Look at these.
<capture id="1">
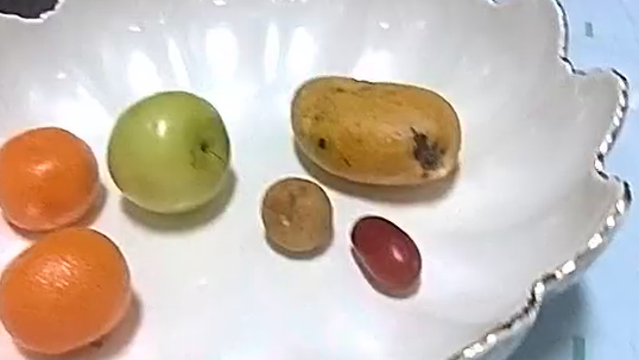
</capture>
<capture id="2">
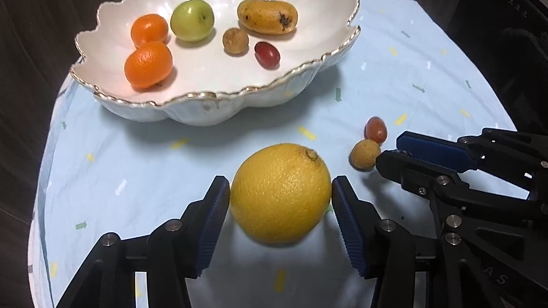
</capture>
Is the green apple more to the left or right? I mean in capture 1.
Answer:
left
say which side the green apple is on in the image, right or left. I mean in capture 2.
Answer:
left
